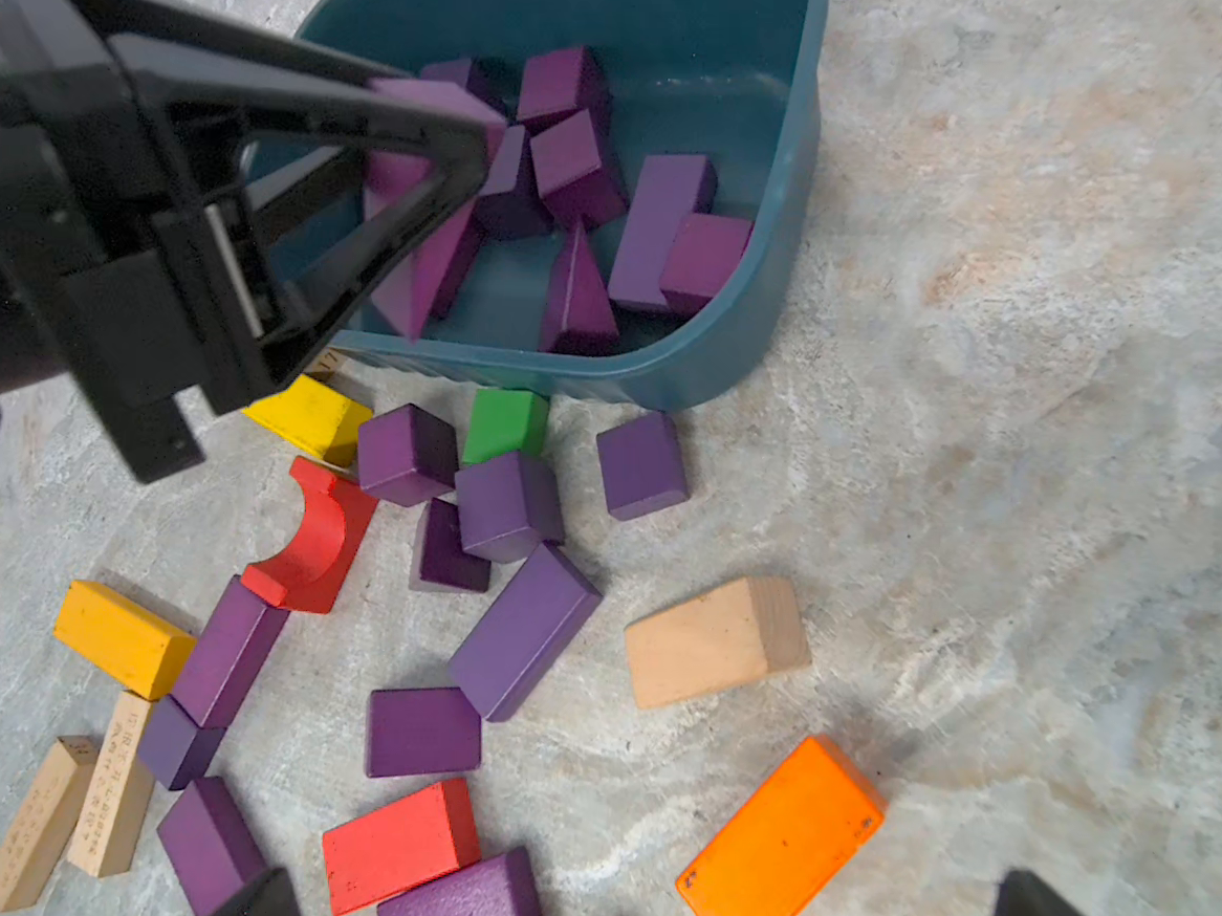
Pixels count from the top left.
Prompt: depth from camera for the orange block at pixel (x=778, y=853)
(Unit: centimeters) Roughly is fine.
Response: The orange block at pixel (x=778, y=853) has a depth from the camera of 21 cm.

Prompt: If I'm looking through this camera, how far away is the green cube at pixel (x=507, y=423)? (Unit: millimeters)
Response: The green cube at pixel (x=507, y=423) has a depth from the camera of 296 mm.

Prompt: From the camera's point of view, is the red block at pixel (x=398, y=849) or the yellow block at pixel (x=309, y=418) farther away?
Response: In this photo, of the yellow block at pixel (x=309, y=418) and the red block at pixel (x=398, y=849), the more distant one is the yellow block.

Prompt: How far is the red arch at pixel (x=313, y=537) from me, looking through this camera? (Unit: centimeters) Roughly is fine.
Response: The red arch at pixel (x=313, y=537) has a depth from the camera of 33 cm.

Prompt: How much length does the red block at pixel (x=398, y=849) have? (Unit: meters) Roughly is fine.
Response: The span of the red block at pixel (x=398, y=849) along its longest direction is 0.06 m.

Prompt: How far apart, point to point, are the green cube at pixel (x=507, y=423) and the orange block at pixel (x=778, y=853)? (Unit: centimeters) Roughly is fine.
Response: Between the green cube at pixel (x=507, y=423) and the orange block at pixel (x=778, y=853), the distance is 18 cm.

